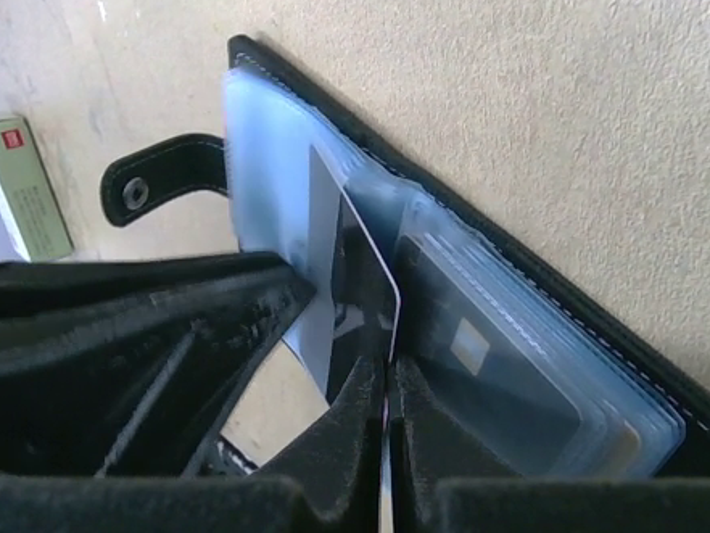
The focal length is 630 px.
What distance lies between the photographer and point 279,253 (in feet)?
0.617

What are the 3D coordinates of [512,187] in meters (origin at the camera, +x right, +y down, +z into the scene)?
(0.030, -0.015, 0.120)

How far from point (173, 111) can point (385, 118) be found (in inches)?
5.08

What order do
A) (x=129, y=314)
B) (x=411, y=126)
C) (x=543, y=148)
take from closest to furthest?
1. (x=543, y=148)
2. (x=411, y=126)
3. (x=129, y=314)

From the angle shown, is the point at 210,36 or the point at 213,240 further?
the point at 213,240

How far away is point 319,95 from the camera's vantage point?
0.157 m

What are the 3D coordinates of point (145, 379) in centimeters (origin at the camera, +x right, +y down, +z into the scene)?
(-5.4, 2.9, 16.4)

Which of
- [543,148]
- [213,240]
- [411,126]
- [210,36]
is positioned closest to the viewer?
[543,148]

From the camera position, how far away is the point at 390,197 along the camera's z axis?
0.135 m

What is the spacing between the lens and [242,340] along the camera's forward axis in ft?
0.581

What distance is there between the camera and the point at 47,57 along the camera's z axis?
1.211 ft

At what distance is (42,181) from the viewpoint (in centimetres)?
50.2

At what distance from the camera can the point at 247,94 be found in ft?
0.551

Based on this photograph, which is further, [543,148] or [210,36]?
[210,36]

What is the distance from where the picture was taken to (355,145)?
146 millimetres

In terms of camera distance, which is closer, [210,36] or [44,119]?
[210,36]

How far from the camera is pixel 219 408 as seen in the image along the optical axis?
6.96 inches

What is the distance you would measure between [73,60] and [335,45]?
0.232m

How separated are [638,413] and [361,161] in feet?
0.254

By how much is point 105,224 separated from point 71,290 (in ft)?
0.842

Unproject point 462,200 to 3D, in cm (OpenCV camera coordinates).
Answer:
(2.3, -1.4, 13.2)

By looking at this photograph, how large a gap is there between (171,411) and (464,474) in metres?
0.113
